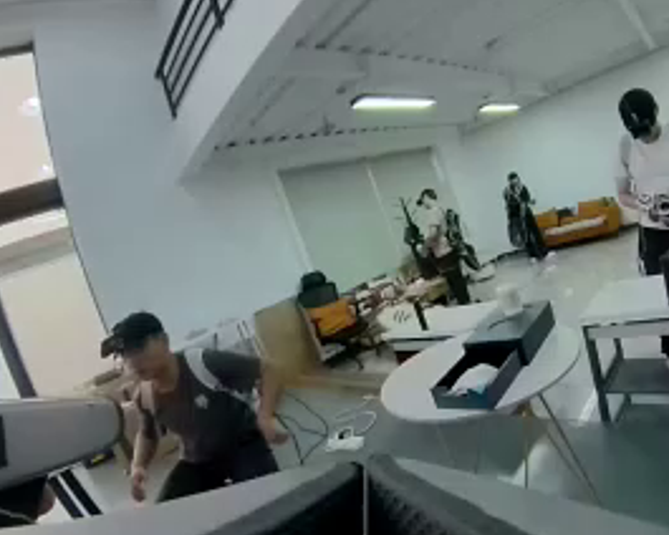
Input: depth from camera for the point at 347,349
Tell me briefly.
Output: Close to 15.4 feet.
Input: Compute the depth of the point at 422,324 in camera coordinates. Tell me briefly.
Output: Maybe 6.6 feet.
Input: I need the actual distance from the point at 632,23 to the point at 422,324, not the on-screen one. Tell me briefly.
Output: Around 16.0 feet.
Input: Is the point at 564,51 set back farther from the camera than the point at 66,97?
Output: Yes
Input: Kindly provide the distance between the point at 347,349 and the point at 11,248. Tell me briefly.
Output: Looks like 13.0 feet.
